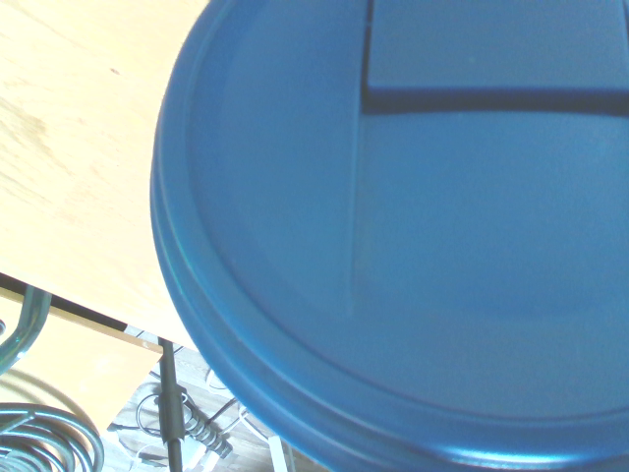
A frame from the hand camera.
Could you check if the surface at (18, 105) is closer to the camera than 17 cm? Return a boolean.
false
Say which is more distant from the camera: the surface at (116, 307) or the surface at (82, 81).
the surface at (116, 307)
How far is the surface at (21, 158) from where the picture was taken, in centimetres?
34.0 cm
